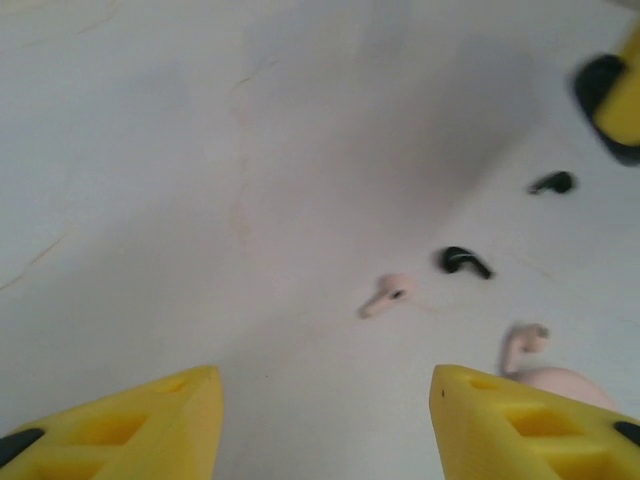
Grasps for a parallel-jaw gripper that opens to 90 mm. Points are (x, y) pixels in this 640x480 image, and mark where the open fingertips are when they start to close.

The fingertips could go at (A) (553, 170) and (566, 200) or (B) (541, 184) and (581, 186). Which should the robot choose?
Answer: A

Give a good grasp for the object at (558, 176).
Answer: [[541, 163], [570, 208]]

